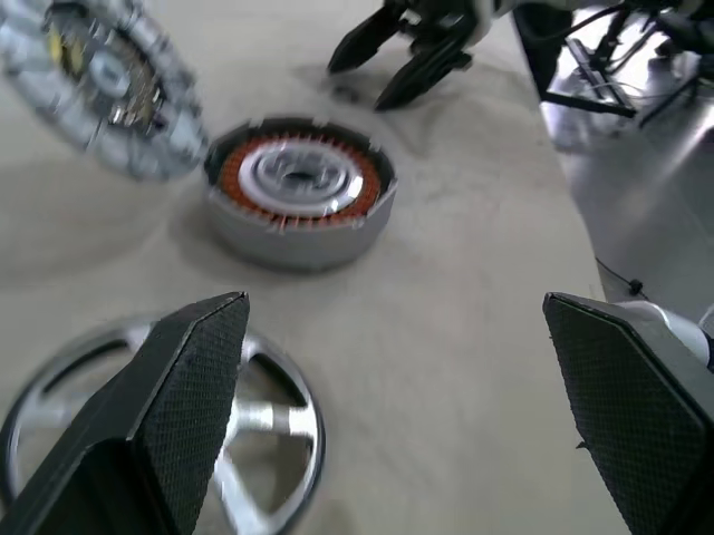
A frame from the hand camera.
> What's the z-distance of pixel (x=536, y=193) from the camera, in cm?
28.0 cm
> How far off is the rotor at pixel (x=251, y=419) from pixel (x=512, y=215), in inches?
7.4 in
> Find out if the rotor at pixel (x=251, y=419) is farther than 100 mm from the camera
yes
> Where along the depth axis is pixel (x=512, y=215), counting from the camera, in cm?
25.9 cm
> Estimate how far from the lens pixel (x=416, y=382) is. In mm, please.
174 mm
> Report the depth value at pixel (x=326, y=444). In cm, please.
15.2 cm
